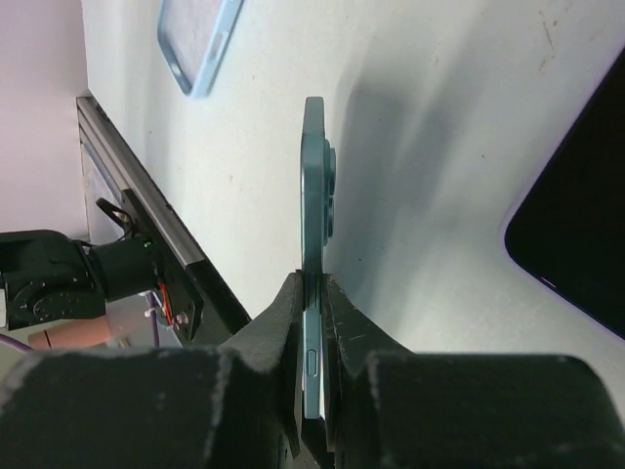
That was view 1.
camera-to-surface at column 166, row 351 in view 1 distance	1.4 inches
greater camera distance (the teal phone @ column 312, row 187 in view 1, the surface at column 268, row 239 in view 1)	The surface at column 268, row 239 in view 1
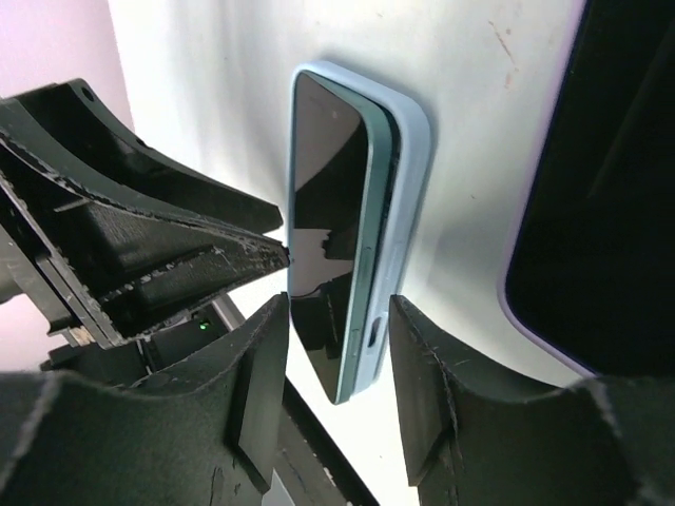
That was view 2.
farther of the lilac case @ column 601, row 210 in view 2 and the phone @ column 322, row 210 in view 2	The phone
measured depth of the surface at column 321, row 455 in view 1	11.2 inches
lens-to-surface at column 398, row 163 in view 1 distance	6.8 inches
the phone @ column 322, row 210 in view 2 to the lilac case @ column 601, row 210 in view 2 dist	4.2 inches
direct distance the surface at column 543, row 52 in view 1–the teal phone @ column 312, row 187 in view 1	3.4 inches
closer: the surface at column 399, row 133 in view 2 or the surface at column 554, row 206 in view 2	The surface at column 554, row 206 in view 2
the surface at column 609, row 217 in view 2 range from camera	3.3 inches
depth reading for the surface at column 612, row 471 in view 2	1.2 inches
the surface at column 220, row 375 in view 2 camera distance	3.1 inches
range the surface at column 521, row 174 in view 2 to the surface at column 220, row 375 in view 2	3.6 inches
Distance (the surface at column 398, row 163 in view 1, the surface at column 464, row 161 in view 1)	1.2 inches
